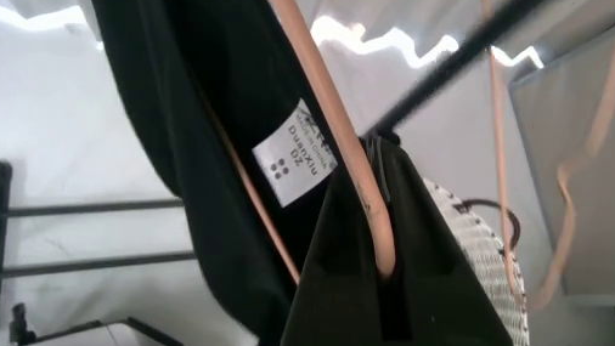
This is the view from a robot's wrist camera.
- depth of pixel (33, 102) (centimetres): 108.6
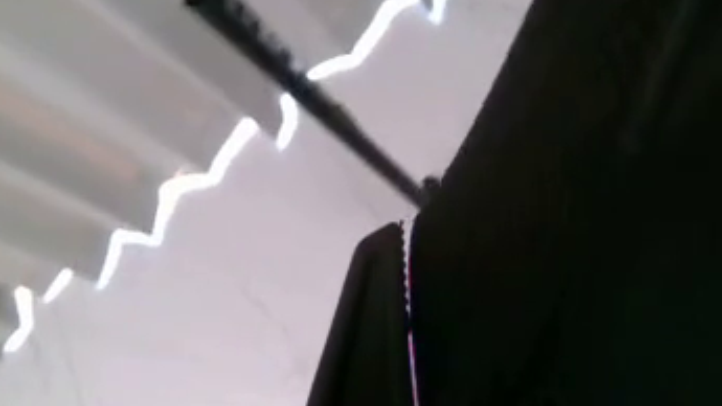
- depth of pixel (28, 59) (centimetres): 117.2
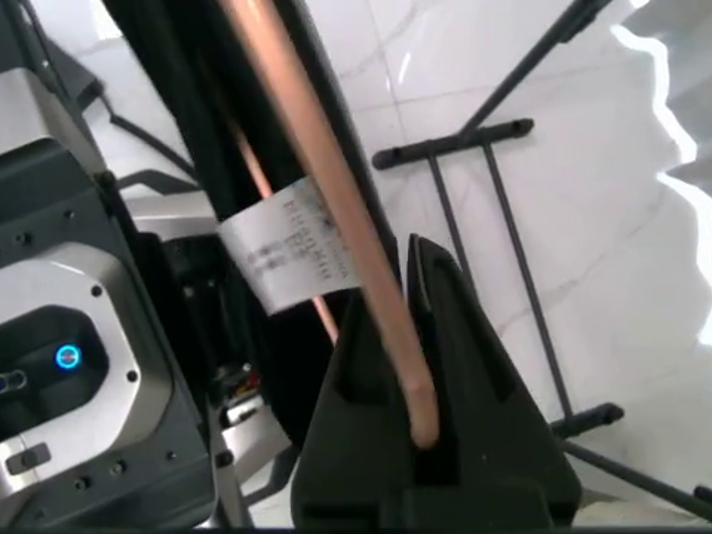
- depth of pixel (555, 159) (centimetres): 118.8
